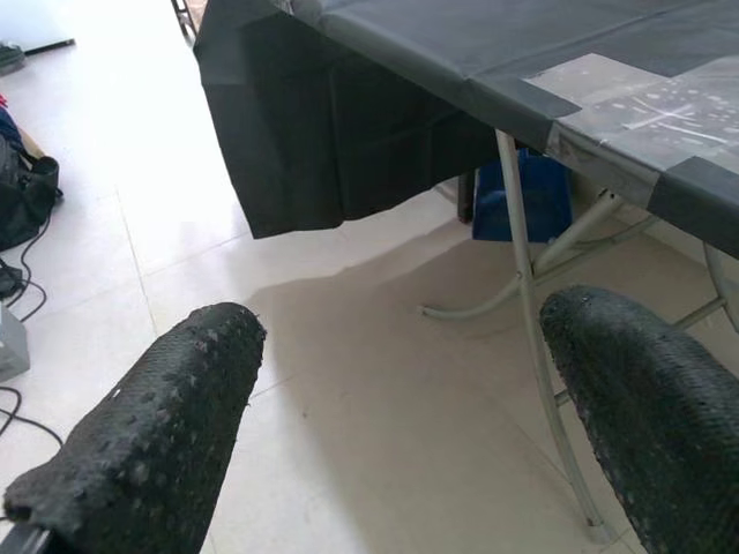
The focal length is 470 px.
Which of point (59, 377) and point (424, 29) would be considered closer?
point (424, 29)

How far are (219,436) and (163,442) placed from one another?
0.018 meters

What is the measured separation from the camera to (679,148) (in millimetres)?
190

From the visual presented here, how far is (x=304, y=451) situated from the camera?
0.804m

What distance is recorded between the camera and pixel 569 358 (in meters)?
0.091

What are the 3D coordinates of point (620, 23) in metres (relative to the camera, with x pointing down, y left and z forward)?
(-0.170, -0.163, 0.296)

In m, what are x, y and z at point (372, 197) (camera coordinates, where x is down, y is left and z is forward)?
(-0.167, 0.000, 0.923)

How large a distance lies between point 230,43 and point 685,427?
2.398ft

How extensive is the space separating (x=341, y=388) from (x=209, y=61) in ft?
1.955

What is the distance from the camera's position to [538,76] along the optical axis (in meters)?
0.255

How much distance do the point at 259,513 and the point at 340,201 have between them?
0.576m

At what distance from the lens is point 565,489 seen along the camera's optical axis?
73.1cm

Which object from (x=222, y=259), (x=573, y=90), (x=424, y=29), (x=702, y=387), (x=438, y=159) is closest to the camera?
(x=702, y=387)

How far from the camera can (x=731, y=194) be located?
164 mm

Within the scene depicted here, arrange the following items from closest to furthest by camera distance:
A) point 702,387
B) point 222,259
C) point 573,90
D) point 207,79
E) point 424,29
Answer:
point 702,387
point 573,90
point 424,29
point 207,79
point 222,259

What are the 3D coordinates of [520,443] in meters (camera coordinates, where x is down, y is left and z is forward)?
(0.279, -0.254, 0.787)

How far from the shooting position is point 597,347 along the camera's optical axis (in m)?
0.082

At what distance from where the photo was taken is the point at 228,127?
2.470 feet

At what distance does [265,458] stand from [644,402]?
32.36 inches

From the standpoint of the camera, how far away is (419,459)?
77.8 cm

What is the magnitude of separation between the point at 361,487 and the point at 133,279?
0.805 metres

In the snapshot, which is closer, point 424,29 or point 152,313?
point 424,29

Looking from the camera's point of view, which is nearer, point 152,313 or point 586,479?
point 586,479
